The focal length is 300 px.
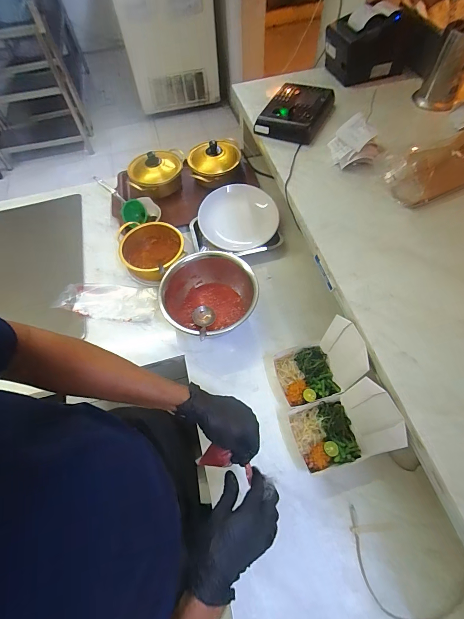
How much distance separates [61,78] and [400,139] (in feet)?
7.833

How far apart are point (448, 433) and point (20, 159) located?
290.9cm

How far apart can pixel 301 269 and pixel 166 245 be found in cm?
40.1

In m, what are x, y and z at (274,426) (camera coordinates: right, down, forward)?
(0.091, 0.252, 0.657)

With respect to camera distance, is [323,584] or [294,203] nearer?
[323,584]

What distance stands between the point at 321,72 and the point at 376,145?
426 millimetres

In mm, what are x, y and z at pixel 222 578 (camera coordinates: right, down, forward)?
(-11, 332, 376)

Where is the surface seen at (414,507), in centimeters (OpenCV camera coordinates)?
(34.4, 37.4, 57.4)

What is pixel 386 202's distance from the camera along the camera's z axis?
0.664 meters

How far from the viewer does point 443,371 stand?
1.630ft

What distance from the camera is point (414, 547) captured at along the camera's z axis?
0.545 meters

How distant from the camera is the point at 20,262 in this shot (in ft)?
3.568

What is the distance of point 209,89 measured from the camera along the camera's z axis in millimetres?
2379

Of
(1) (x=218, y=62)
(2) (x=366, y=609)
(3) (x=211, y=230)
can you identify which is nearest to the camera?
(2) (x=366, y=609)

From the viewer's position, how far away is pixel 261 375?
2.333 feet

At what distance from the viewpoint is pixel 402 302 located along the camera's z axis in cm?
56.2

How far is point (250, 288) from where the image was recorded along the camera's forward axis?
31.18 inches

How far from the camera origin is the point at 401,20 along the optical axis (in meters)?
0.791

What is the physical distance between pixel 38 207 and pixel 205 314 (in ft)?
2.562

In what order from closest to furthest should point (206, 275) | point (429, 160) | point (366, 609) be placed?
point (366, 609) → point (429, 160) → point (206, 275)

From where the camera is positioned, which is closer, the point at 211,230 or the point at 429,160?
the point at 429,160

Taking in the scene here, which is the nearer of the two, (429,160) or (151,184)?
(429,160)

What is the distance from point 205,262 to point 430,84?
0.770 m
